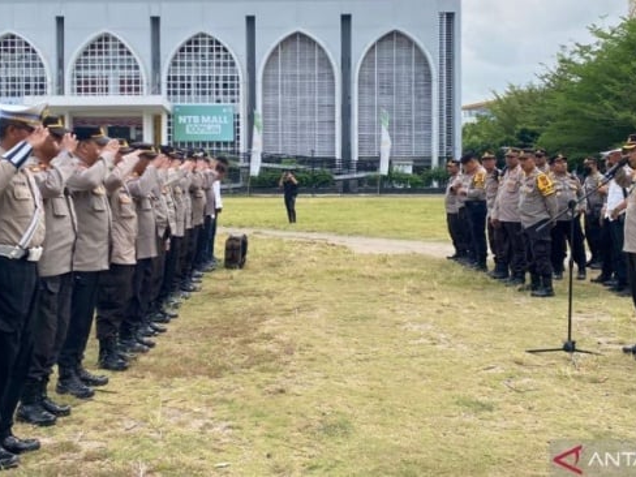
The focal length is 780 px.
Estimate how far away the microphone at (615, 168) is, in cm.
694.1
